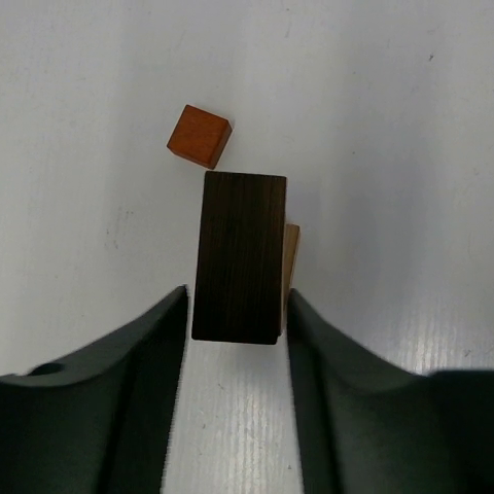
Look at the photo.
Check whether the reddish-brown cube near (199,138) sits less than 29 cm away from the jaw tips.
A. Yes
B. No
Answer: A.
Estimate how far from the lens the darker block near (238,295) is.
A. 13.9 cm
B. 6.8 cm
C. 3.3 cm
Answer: A.
